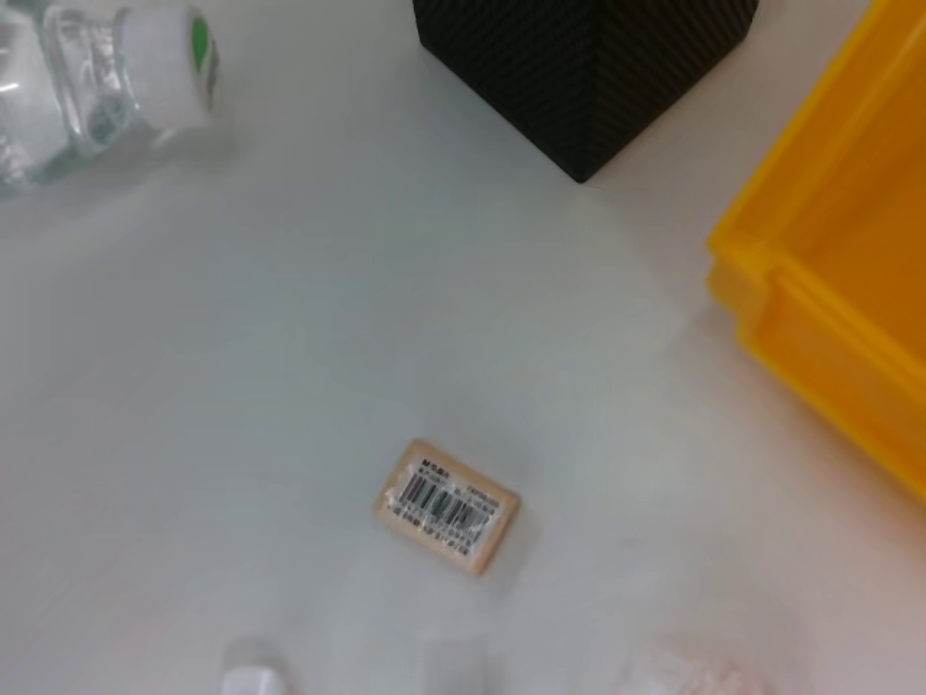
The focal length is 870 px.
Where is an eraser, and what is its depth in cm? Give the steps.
Pixel: (436, 500)
Edges: (392, 475), (503, 538)
Apparent size = √((503 − 392)² + (538 − 475)²) = 128 px
Real size ≈ 3.2 cm
Distance from the camera = focal length × real size ÷ apparent size = 870 × 3.2 ÷ 128 = 21.8 cm
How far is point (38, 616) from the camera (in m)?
0.23
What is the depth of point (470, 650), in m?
0.22
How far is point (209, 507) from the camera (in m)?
0.23
